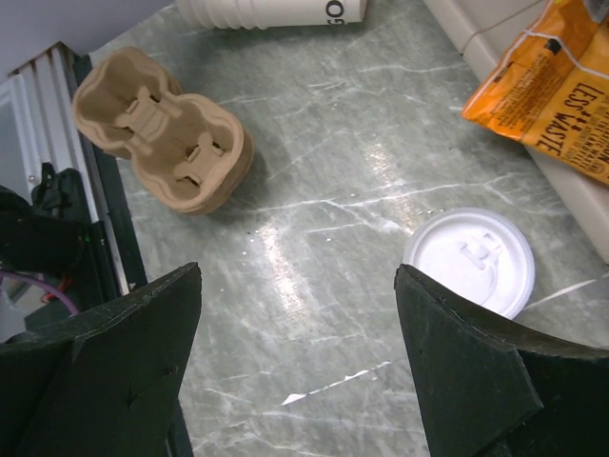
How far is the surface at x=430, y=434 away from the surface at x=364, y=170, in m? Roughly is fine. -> 0.29 m.
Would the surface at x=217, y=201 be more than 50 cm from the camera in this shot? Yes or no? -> No.
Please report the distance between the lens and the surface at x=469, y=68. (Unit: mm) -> 365 mm.
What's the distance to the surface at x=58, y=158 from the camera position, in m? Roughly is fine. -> 0.48 m.
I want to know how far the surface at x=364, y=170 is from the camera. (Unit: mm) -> 372 mm.
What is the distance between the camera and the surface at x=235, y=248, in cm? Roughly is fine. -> 39 cm.
